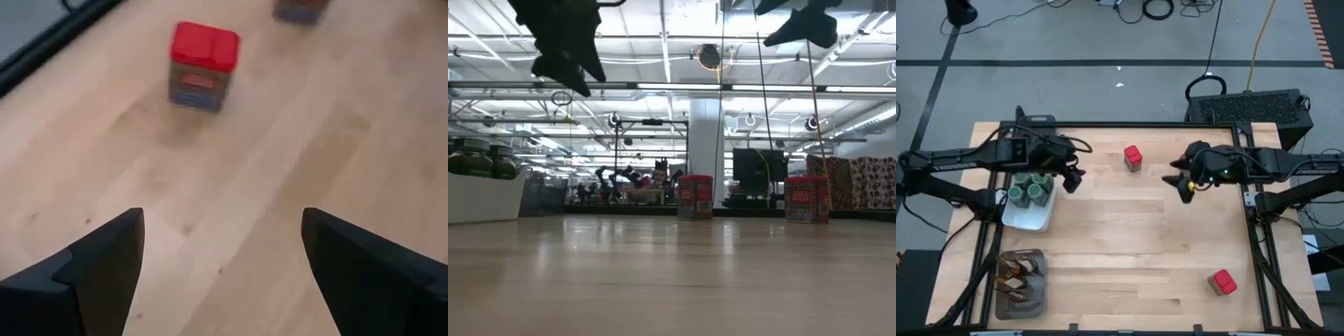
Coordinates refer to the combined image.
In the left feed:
**how far up or down should you move the gripper, in its own frame, to line up on the red-lidded spice box near (203, 66)? Give it in centimetres.**
Up 5 cm

**What's the depth of the red-lidded spice box near (203, 66) in this frame? Give it in centimetres.**
29 cm

